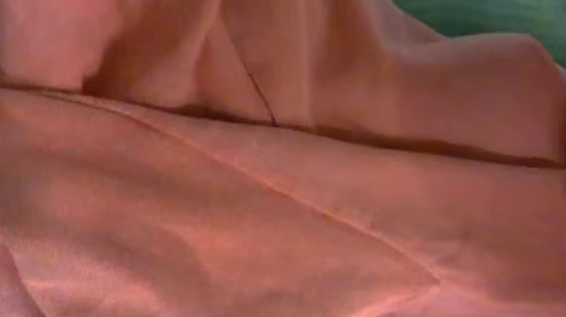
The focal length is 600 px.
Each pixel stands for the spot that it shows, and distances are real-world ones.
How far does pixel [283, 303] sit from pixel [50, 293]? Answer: I'd say 6.9 cm.
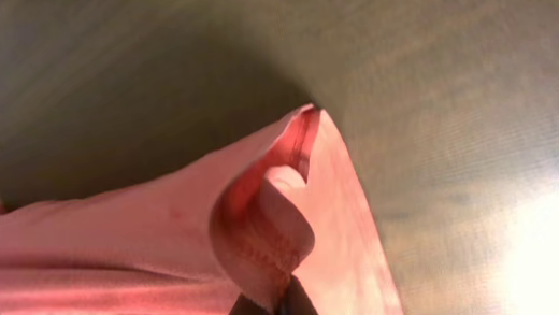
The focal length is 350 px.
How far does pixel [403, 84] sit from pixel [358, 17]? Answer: I'd say 6.9 cm.
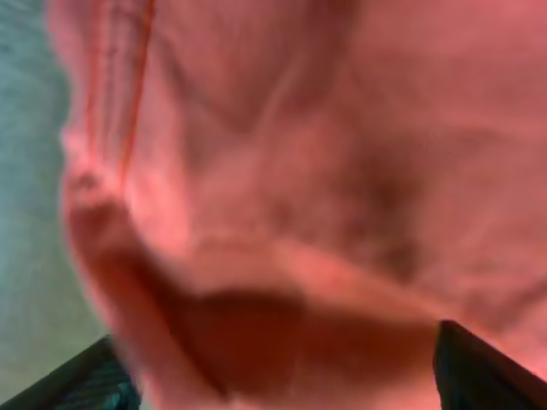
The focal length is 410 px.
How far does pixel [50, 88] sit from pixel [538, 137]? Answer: I'd say 10.0 cm.
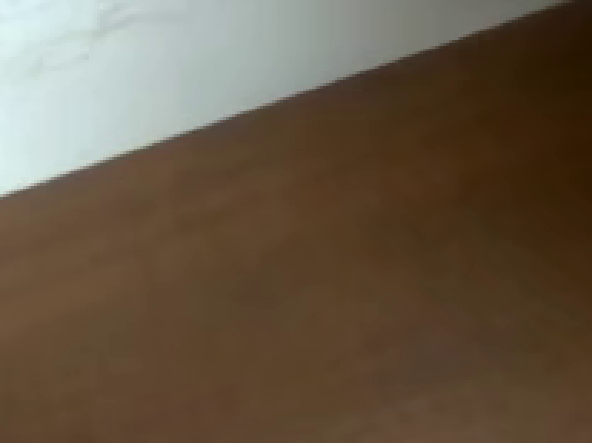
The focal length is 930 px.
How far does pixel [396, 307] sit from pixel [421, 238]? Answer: I'd say 6.8 cm.
